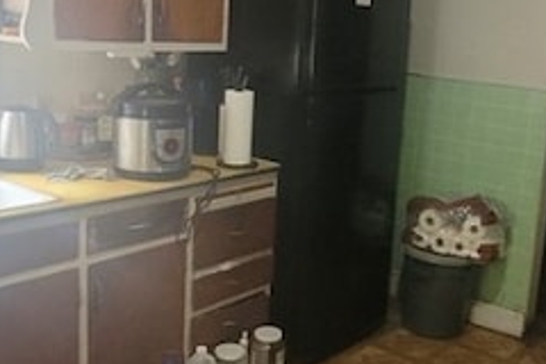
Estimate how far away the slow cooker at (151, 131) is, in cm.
239.5
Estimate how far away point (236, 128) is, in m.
2.70
